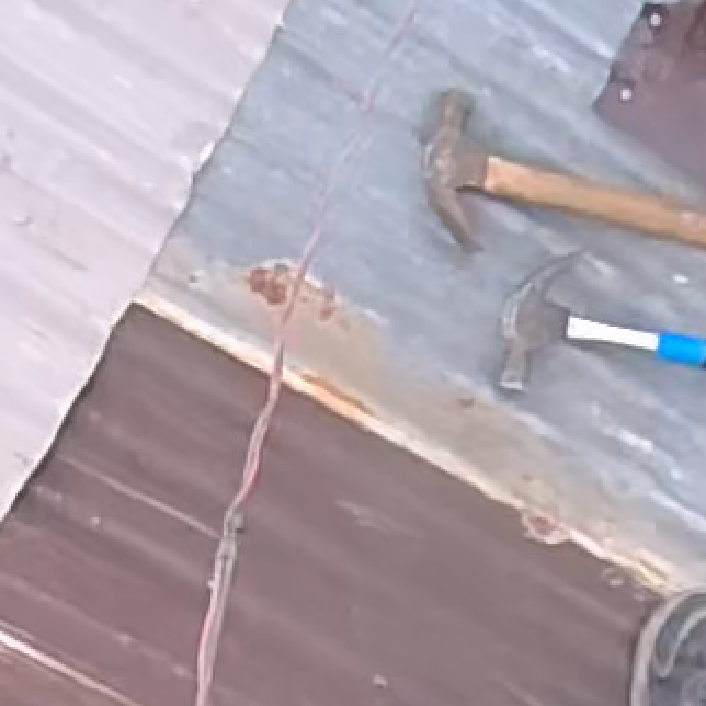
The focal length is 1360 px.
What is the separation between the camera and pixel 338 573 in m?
1.198

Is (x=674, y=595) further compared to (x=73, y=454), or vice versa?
(x=674, y=595)

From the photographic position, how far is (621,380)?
125.7 cm

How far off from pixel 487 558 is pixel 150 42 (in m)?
0.539

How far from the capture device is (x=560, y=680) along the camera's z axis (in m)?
1.250

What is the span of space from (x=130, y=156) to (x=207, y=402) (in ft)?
0.707

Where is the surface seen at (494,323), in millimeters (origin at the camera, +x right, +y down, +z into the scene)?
(124, -25, 1223)

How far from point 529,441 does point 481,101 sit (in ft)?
0.996

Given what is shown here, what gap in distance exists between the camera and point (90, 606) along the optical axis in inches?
44.63

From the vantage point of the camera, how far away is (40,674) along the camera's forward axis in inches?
44.12

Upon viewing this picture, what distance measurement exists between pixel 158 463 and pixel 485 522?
0.301 meters

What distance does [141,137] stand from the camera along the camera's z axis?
114.5 centimetres

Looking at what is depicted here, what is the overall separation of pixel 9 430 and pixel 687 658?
62.8 centimetres

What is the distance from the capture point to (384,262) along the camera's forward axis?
119.2 centimetres

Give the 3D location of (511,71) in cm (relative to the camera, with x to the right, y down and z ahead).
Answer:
(14.0, -24.9, 124.6)

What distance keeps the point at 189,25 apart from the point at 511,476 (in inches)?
19.03

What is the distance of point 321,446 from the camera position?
3.889ft

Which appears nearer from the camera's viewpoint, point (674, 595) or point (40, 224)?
point (40, 224)

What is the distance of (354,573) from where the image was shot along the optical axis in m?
1.203

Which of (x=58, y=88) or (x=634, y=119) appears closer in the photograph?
(x=58, y=88)

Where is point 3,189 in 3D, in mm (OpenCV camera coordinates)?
(-284, -133, 1105)
